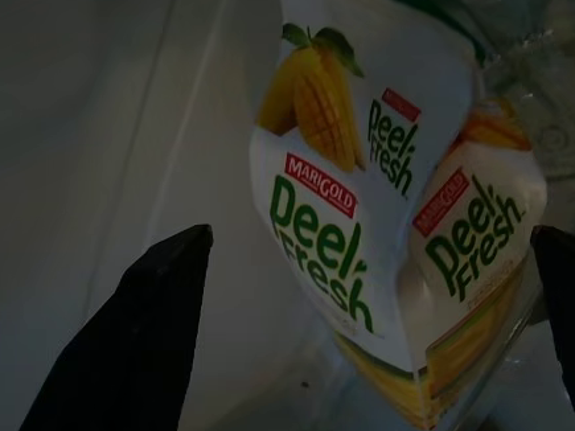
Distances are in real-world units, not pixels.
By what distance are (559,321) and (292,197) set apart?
81 millimetres

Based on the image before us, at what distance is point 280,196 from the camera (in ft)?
0.52

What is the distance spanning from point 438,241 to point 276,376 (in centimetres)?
27.8

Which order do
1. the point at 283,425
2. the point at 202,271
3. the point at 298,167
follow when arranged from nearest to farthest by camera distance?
the point at 202,271
the point at 298,167
the point at 283,425

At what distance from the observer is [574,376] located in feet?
0.28

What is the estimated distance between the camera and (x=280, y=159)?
0.497ft

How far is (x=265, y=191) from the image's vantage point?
0.16 metres

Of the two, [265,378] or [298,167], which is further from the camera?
[265,378]

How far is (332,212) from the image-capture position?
0.14 metres

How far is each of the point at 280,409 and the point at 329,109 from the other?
309 mm

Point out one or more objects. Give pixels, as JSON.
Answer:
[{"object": "mango Peel Fresh carton", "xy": [391, 262]}]

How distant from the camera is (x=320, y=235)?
0.15 m

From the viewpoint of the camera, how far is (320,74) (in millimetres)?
128

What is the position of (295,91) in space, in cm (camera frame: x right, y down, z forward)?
(0.2, -3.3, 14.0)

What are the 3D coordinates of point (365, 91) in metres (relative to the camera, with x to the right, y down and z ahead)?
(0.018, -0.029, 0.122)

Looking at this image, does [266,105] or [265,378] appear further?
[265,378]

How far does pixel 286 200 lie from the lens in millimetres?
157

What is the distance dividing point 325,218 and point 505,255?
2.01 inches
